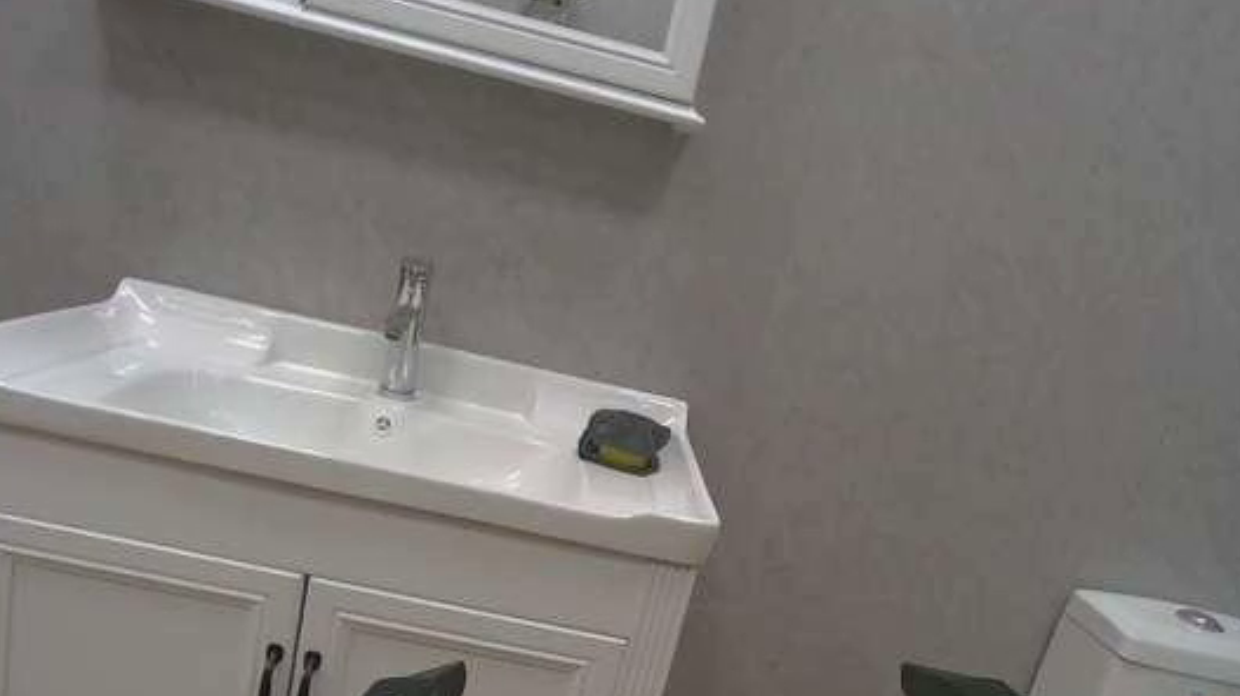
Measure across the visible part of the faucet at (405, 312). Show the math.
True size: about 18.3 cm
Edges: (397, 395), (412, 257)
Apparent size = sqrt((412 - 397)^2 + (395 - 257)^2) = 139 px
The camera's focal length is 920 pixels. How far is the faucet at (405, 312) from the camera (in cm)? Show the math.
Distance from the camera = focal length * true size / apparent size = 920 * 18.3 / 139 = 121.1 cm
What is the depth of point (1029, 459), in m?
1.33
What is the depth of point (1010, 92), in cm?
118.8
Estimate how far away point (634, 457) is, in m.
1.13
